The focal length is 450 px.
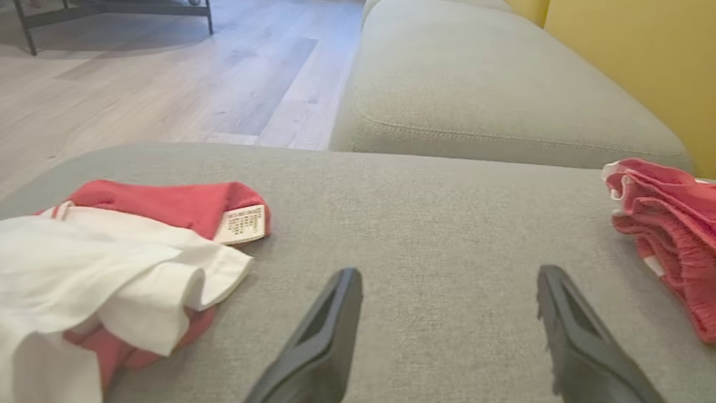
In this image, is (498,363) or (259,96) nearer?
(498,363)

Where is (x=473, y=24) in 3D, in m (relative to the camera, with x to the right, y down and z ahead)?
(0.289, -0.444, 1.121)

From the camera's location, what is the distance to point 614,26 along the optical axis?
1.004 meters

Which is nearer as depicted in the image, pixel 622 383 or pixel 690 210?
pixel 622 383

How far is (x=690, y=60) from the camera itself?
0.712 metres

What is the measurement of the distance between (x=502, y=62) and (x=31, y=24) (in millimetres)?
2010

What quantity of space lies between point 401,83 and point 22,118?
1.201 metres

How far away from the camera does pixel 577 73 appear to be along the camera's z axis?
84.8cm

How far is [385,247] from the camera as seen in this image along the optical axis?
303mm

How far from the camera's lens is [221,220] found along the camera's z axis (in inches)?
11.99

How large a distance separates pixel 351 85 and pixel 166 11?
1.998m

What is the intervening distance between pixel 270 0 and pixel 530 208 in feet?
10.605

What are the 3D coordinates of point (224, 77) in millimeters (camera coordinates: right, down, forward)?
(-478, -454, 1812)

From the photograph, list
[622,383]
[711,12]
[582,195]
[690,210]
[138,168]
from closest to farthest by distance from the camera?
[622,383]
[690,210]
[582,195]
[138,168]
[711,12]

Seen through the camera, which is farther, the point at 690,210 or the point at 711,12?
the point at 711,12

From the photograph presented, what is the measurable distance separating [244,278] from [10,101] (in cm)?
156.6

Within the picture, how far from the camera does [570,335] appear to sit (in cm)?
7.5

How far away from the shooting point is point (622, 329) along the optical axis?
9.24 inches

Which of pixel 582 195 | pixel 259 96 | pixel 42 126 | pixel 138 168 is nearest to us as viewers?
pixel 582 195

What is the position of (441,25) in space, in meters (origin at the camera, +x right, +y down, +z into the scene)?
(0.199, -0.417, 1.073)

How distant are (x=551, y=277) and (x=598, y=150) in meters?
0.609

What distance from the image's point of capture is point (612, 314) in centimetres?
24.6

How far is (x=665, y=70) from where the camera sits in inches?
30.58
